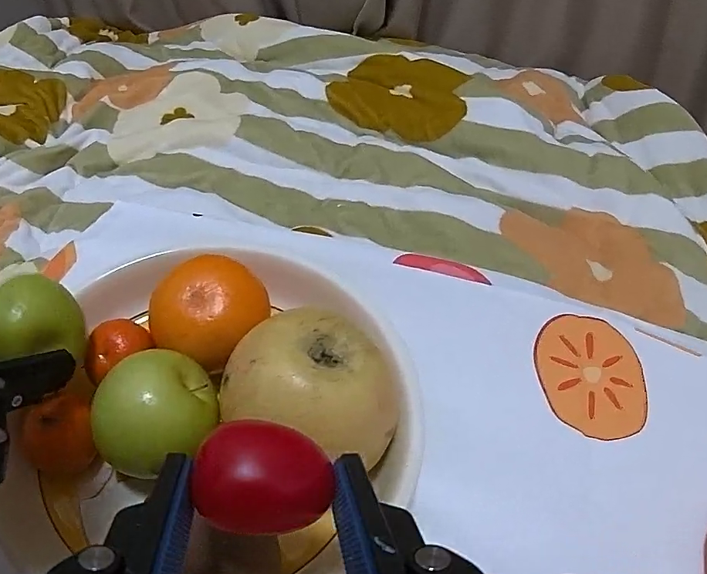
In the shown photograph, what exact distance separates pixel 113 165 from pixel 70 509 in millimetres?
666

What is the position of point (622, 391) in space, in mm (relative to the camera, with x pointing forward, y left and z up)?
(242, -161, -54)

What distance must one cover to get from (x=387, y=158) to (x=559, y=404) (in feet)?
1.76

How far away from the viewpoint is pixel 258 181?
0.66 m

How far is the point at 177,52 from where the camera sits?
103.1 cm

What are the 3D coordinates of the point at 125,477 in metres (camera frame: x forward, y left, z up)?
(0.182, 0.101, -0.086)

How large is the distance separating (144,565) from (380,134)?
2.547 feet

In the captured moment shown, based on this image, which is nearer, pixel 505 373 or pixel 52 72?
pixel 505 373

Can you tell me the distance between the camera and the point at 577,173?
0.67 metres

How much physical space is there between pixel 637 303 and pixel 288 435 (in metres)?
0.57

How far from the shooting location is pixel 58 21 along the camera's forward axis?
95.6cm

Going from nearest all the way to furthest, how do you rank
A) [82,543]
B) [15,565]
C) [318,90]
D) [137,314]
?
[15,565] < [82,543] < [137,314] < [318,90]

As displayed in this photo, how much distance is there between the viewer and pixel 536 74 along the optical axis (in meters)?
0.97

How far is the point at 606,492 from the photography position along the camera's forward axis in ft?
0.66

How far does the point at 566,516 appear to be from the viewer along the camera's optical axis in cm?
19.1

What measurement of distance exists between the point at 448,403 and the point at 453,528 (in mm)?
63

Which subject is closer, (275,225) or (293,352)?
(293,352)

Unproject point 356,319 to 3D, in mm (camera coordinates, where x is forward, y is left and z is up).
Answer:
(225, -1, -15)

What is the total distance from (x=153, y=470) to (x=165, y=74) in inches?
35.57

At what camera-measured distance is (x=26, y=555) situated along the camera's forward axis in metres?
0.13

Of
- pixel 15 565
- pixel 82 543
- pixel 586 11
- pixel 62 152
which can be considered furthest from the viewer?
pixel 586 11

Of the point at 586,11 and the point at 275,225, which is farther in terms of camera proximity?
the point at 586,11

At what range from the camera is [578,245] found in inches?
23.48
